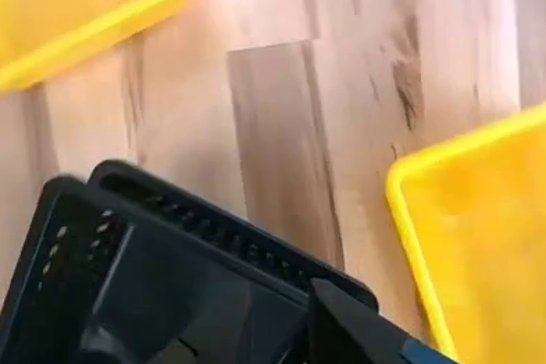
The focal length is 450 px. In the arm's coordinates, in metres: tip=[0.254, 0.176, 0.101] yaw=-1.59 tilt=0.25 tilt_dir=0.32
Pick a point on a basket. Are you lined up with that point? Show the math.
Basket: at (532, 202)
Spot straight below the gripper: (281, 232)
Error right in the image ≈ 0.120 m
Error up in the image ≈ 0.015 m
Image right, in the arm's axes = (cos(yaw), sin(yaw)) = (cos(-1.59), sin(-1.59)) = (-0.019, -1.000)
Image up, in the arm's axes = (-sin(yaw), cos(yaw)) = (1.000, -0.019)
Move = error right * image right + error up * image up = 0.120 * (-0.019, -1.000) + 0.015 * (1.000, -0.019) = (0.013, -0.120) m
New position = tip + move = (0.254, 0.176) + (0.013, -0.120) = (0.267, 0.056) m
Length of the move = sqrt(0.013^2 + (-0.120)^2) = 0.121 m
Lined up (within 0.02 m)? 0.121 >= 0.02, so no
